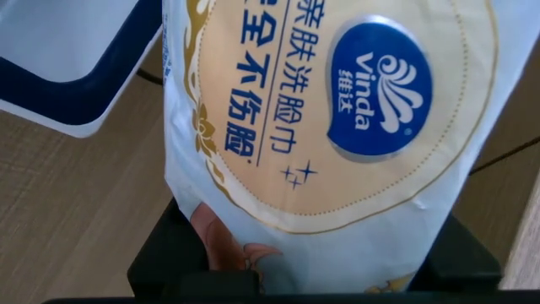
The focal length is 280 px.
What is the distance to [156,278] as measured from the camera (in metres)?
0.07

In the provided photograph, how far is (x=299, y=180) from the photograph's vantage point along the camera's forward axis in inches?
2.36

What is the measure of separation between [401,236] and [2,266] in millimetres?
212

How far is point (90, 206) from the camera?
191 mm

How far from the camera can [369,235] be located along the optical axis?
0.06m

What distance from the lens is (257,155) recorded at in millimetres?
60

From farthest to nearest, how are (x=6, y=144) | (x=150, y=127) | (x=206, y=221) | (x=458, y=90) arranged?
(x=150, y=127)
(x=6, y=144)
(x=206, y=221)
(x=458, y=90)

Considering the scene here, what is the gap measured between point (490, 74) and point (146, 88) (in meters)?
0.18

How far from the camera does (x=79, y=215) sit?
0.609ft

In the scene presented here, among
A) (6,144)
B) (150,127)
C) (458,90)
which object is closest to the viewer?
(458,90)

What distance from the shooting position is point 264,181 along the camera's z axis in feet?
0.20

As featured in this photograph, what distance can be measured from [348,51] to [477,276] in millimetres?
66

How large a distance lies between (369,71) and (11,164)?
0.17 meters

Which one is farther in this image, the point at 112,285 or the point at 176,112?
the point at 112,285

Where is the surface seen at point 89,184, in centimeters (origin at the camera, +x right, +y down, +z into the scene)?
(-12.0, 2.2, 18.1)

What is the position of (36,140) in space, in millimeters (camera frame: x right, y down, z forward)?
(-121, -5, 142)

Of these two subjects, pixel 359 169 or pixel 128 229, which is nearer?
pixel 359 169

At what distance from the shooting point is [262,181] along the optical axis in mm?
62

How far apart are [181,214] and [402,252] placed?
0.201ft

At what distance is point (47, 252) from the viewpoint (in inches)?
6.99

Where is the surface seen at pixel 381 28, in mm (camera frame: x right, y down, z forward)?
(20, -22, 49)

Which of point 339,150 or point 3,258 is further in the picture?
point 3,258

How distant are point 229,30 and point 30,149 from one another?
14.7 cm
